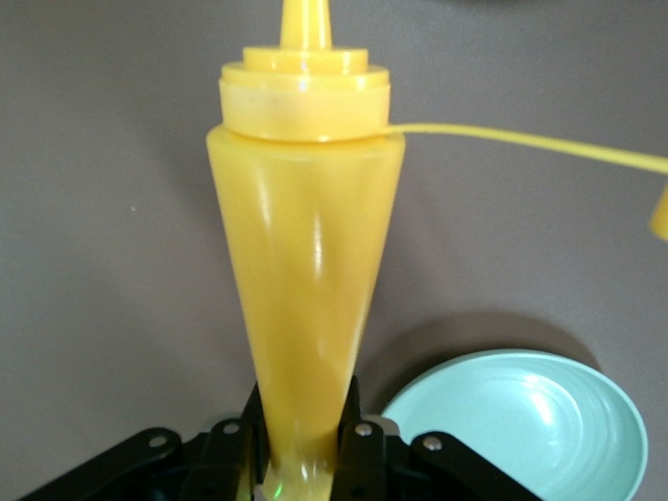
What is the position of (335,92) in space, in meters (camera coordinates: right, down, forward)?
(0.000, -0.039, 0.097)

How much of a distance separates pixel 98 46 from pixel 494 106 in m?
0.235

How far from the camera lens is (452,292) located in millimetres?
275

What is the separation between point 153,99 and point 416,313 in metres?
0.218

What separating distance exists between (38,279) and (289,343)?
0.272 m

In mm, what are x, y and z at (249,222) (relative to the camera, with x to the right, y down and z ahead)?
(-21, -7, 100)

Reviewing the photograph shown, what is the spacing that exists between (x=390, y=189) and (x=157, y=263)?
0.672 feet

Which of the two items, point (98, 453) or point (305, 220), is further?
point (98, 453)

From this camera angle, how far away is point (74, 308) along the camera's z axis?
0.968 feet

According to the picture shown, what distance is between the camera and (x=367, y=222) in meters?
0.116

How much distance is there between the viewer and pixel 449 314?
0.920 feet

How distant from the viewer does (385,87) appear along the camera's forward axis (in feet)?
0.570

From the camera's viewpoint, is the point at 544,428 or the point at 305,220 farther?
the point at 544,428

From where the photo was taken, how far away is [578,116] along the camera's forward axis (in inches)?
9.25

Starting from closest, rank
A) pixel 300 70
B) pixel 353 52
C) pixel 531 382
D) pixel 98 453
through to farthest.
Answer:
1. pixel 300 70
2. pixel 353 52
3. pixel 531 382
4. pixel 98 453

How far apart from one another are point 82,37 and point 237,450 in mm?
249

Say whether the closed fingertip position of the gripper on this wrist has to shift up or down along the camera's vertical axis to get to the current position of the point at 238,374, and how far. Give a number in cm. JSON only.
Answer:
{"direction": "down", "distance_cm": 3.4}

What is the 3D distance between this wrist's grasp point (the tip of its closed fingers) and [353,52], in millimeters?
150

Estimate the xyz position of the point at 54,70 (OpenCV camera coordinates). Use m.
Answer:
(-0.169, -0.109, 0.240)

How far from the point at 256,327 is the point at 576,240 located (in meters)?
0.233

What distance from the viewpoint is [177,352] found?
0.997 feet

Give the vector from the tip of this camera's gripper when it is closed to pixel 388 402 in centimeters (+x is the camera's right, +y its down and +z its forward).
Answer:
(5.1, 5.5, 14.4)

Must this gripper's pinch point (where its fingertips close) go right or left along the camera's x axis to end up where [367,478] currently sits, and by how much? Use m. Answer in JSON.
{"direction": "right", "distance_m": 0.018}

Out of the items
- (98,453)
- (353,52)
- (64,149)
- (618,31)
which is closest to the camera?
(353,52)

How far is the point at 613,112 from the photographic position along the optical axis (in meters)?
0.233

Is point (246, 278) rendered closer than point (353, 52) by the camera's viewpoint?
Yes

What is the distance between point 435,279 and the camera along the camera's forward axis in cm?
27.2
